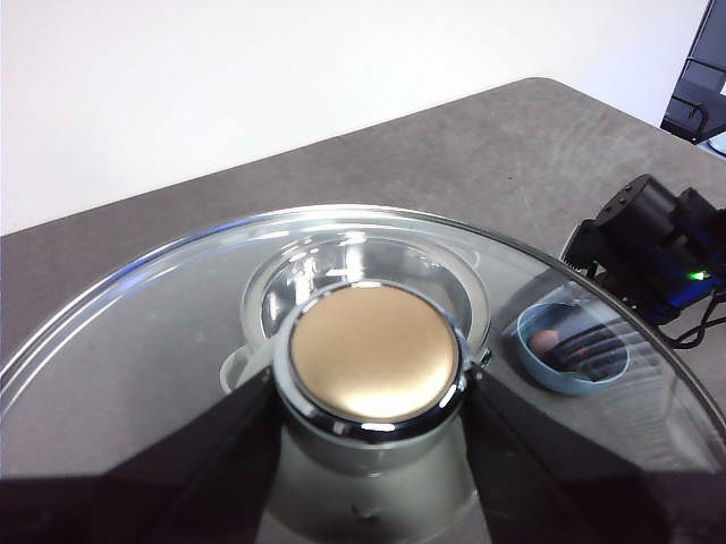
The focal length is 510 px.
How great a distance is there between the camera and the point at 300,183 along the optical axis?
2.841ft

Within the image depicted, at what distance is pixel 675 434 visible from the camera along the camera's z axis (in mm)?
161

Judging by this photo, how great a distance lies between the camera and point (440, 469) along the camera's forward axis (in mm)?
113

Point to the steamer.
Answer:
(454, 273)

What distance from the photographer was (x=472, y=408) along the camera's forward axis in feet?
0.366

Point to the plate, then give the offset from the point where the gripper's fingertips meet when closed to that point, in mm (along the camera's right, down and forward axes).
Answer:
(570, 375), offset (203, 79, 397)

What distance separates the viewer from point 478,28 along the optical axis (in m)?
1.010

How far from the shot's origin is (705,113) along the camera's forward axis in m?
1.733

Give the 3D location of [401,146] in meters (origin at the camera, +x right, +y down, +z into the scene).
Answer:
(0.055, -0.233, 0.951)

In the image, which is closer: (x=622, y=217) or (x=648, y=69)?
(x=622, y=217)

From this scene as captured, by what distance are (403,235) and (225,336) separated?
0.424 metres

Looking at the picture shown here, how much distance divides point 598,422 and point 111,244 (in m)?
0.676

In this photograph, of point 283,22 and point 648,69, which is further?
point 648,69

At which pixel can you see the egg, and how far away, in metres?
[545, 338], 0.532 metres

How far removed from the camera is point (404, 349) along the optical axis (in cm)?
10.7

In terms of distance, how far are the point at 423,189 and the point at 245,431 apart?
30.81 inches

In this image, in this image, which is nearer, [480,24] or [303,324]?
[303,324]

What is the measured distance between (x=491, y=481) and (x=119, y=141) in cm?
81.8

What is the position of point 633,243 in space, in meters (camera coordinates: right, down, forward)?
(0.232, -0.026, 0.458)

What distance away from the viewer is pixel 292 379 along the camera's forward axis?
0.102 metres

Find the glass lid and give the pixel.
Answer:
(149, 329)
